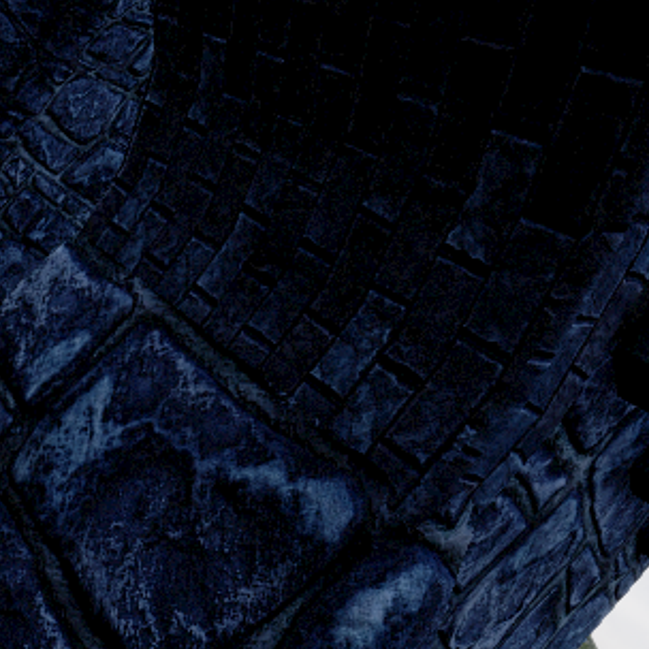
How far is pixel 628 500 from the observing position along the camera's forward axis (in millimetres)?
3182

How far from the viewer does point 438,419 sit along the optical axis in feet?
5.93

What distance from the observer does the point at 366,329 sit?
2051 mm

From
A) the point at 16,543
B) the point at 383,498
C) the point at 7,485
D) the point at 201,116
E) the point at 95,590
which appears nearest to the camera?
the point at 383,498

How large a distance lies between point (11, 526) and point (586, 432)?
6.67 feet

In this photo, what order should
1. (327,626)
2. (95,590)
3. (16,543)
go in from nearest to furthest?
(327,626)
(95,590)
(16,543)

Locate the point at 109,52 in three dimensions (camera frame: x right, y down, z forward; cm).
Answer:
(-226, -278, 751)

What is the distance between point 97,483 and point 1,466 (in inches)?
20.6

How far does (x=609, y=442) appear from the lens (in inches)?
102

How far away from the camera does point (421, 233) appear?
1998 mm

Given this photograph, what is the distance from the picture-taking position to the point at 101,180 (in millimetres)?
6327

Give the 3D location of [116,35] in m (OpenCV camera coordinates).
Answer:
(-2.22, -2.99, 7.64)

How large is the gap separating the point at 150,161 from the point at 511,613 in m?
2.46

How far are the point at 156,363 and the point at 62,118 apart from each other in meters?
5.73

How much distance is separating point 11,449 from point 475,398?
1754 mm

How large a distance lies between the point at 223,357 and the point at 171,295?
42cm

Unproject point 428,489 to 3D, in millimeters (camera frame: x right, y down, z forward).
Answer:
(264, 430, 1736)

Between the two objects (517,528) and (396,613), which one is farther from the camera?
(517,528)

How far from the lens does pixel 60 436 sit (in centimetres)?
241

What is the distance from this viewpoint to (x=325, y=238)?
2233 millimetres

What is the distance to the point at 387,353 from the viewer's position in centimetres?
198

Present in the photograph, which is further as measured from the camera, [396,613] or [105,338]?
[105,338]

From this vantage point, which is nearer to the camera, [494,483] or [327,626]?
[327,626]
